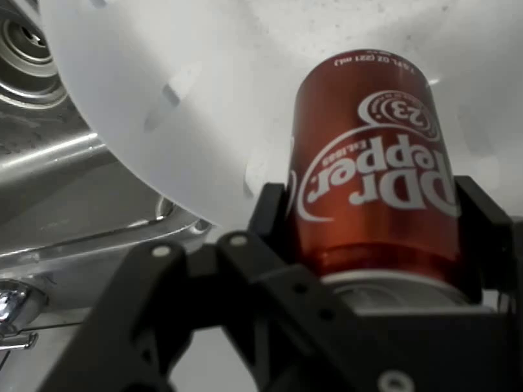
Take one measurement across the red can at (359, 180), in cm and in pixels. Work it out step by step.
Physical size ≈ 5.1 cm
Opposite edges: (288, 185), (451, 174)
Size in the image = sqrt((451 - 288)^2 + (185 - 174)^2) = 163 px
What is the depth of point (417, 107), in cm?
16.0
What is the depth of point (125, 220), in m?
0.414
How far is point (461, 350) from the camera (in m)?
0.084
